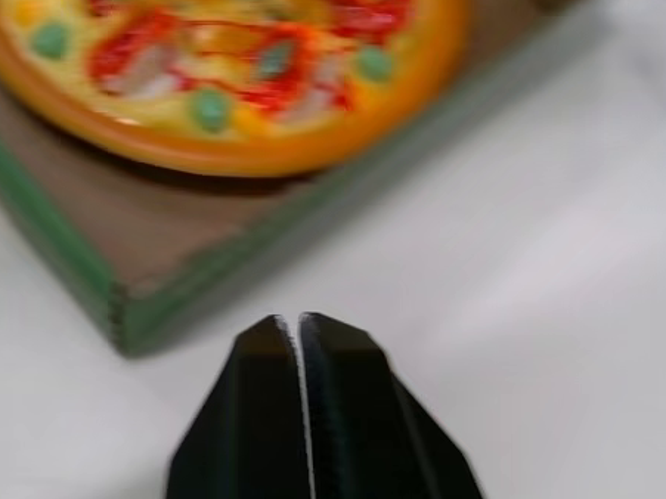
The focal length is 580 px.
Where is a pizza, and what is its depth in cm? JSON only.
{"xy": [228, 47], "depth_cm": 17.5}
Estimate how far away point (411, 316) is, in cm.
17.5
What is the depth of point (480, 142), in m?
0.20
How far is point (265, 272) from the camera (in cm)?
17.0
